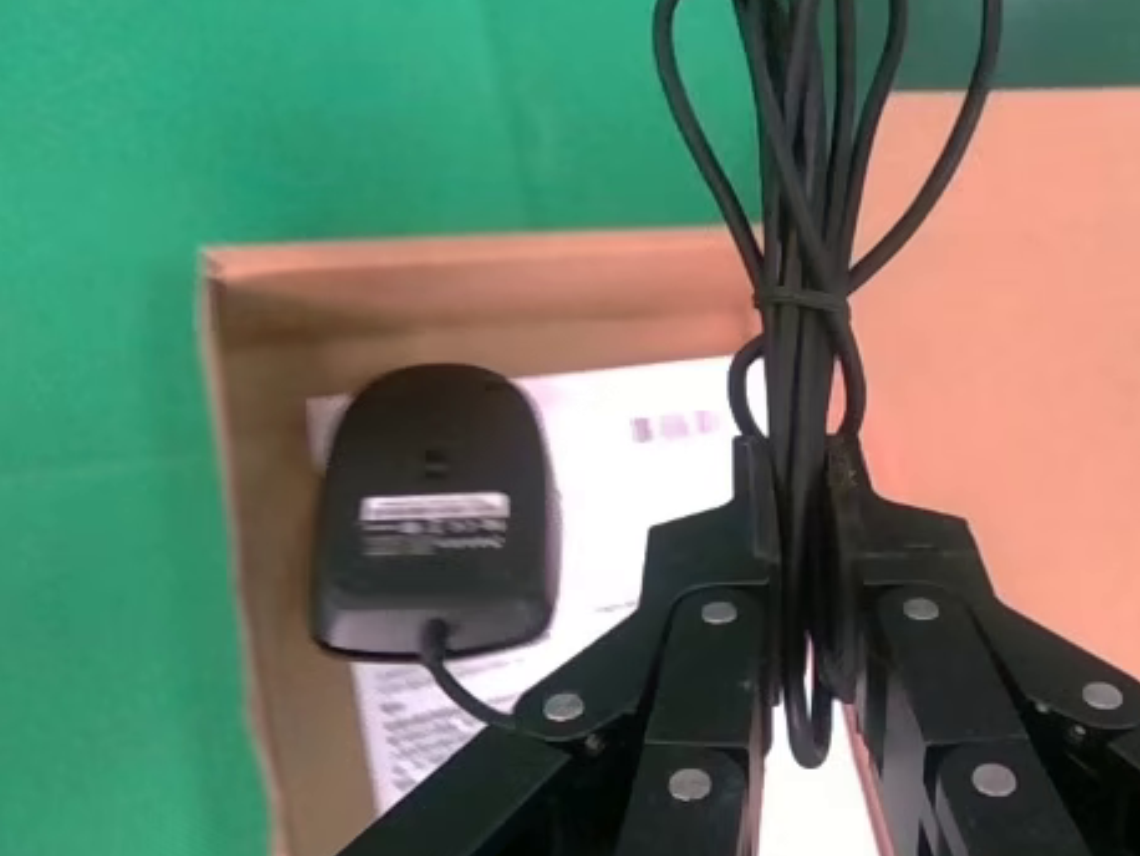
Would the mouse make it through a 110 mm-wide passage?
=> yep
Which is further off, the mouse or the box at x=1123, y=399?
=> That would be the box.
Quick check: how far is the mouse at x=434, y=511 from the box at x=1123, y=399?
=> Roughly 230 mm.
